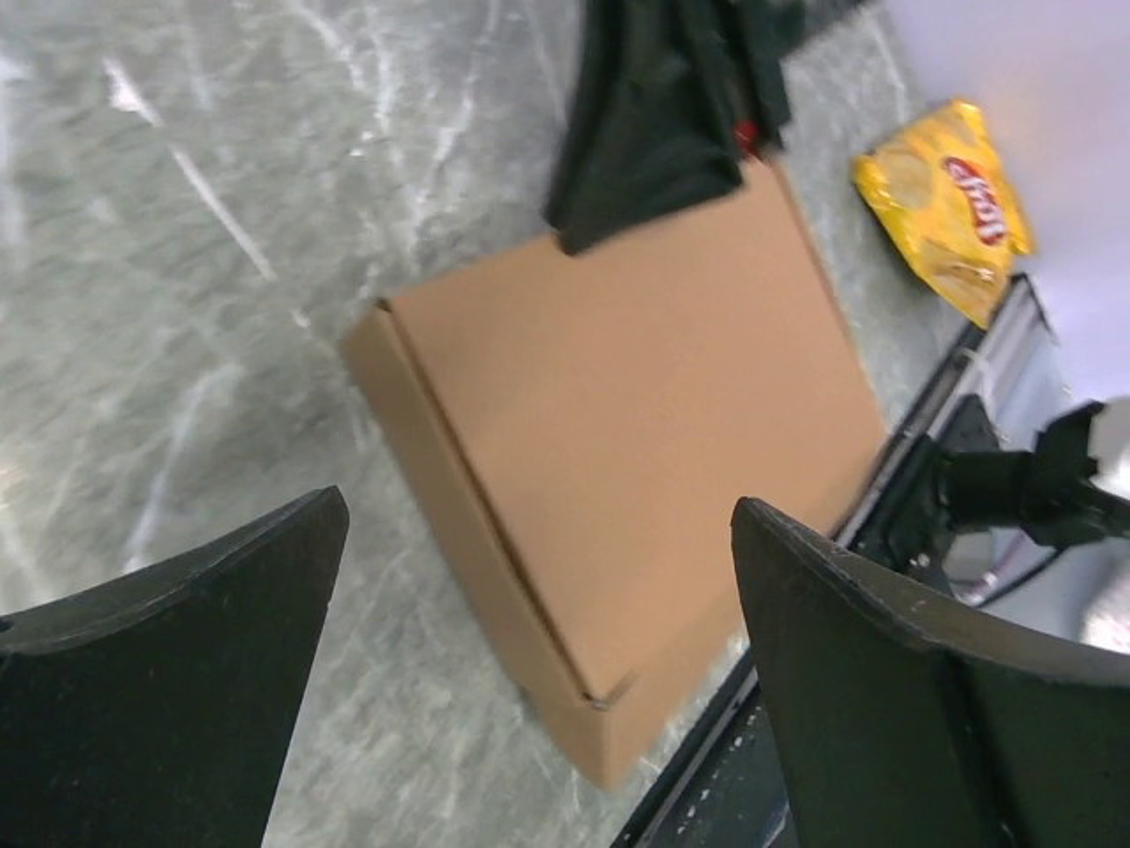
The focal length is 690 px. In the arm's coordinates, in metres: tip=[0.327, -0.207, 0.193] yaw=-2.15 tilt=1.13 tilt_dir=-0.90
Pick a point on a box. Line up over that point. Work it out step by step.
Box: at (583, 410)
Where the gripper would land: (320, 520)
Offset right in the image ≈ 0.089 m
Offset up in the image ≈ 0.048 m
Image right, in the arm's axes = (cos(yaw), sin(yaw)) = (cos(-2.15), sin(-2.15)) = (-0.547, -0.837)
Image up, in the arm's axes = (-sin(yaw), cos(yaw)) = (0.837, -0.547)
Move = offset right · image right + offset up · image up = 0.089 · (-0.547, -0.837) + 0.048 · (0.837, -0.547) = (-0.009, -0.101) m
Goal = tip + move = (0.327, -0.207) + (-0.009, -0.101) = (0.318, -0.308) m
Distance to move = √((-0.009)² + (-0.101)²) = 0.101 m
Lined up already (within 0.02 m)? 0.101 ≥ 0.02, so no
